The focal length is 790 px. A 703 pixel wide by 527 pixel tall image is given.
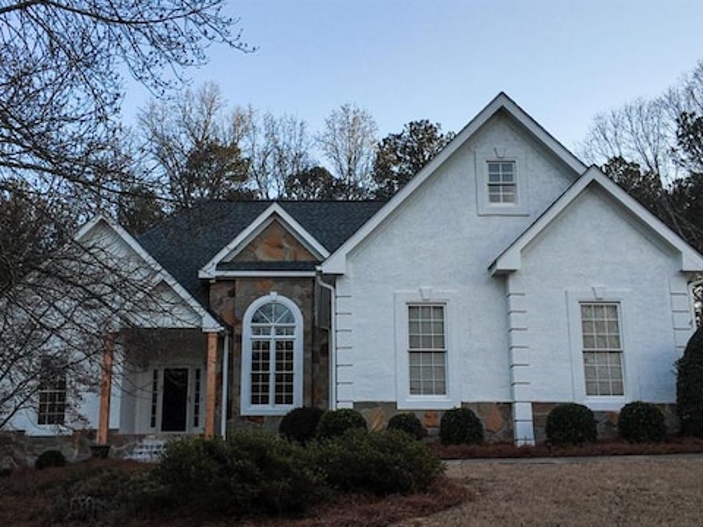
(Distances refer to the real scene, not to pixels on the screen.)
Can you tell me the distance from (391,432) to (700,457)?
583 centimetres

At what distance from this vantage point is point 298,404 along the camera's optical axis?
55.8 ft

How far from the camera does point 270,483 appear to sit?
8.59 m

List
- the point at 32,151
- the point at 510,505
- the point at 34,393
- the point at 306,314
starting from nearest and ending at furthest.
1. the point at 32,151
2. the point at 510,505
3. the point at 34,393
4. the point at 306,314

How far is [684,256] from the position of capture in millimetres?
16199

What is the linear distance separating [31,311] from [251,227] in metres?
10.4

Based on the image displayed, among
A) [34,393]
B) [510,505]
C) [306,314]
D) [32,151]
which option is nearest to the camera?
[32,151]

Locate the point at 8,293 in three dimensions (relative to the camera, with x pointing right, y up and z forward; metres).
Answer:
(-3.35, -0.29, 7.57)

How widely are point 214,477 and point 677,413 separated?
405 inches

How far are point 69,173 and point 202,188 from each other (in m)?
1.60

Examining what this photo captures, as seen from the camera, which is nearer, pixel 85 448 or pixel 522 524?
pixel 522 524

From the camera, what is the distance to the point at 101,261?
795 centimetres

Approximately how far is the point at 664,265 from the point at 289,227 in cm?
815

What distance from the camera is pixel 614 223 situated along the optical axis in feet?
54.2

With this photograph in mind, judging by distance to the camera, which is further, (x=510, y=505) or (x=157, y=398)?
(x=157, y=398)

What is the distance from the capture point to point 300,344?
688 inches

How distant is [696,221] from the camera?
111 feet

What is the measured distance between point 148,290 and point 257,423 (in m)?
9.24

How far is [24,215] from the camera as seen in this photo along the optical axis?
7937mm

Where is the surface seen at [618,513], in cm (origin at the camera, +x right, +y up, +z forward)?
(271, -254, 812)

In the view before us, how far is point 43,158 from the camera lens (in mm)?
7329

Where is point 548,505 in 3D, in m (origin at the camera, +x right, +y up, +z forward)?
(2.10, -2.59, 8.50)

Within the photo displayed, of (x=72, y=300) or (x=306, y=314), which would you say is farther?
(x=306, y=314)
